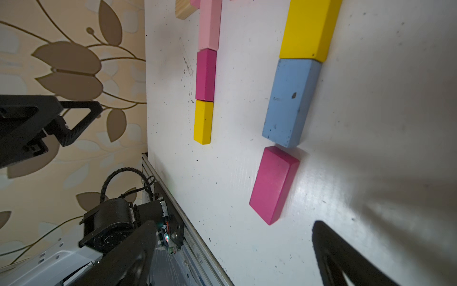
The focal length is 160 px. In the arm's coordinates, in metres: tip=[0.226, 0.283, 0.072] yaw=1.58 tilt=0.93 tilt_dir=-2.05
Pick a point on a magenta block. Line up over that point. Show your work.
Magenta block: pixel (272, 184)
Where the gripper would land: (292, 199)
Gap right in the image: about -0.010 m
Gap up in the image: about 0.012 m
Image right, in the arm's axes = (cos(yaw), sin(yaw)) = (cos(1.58), sin(1.58)) = (-0.009, 1.000)
Image up, in the arm's axes = (-sin(yaw), cos(yaw)) = (-1.000, -0.009)
Move = gap right * image right + gap up * image up = -0.010 * (-0.009, 1.000) + 0.012 * (-1.000, -0.009) = (-0.012, -0.010) m
Goal = tip + move = (0.226, 0.283) + (-0.012, -0.010) = (0.214, 0.273) m
Distance to move = sqrt((-0.012)^2 + (-0.010)^2) = 0.016 m
Lined up before the move (within 0.02 m)? 0.016 < 0.02, so yes
